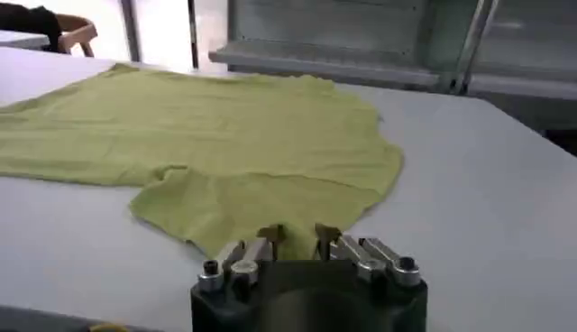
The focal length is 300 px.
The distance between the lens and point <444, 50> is 1146 mm.
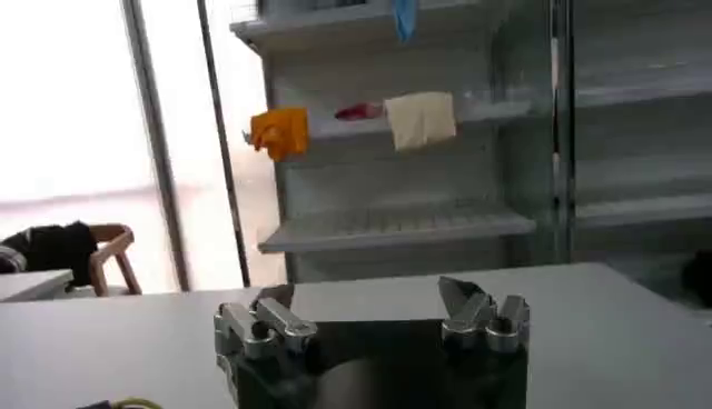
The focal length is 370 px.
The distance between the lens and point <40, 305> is 724 mm.
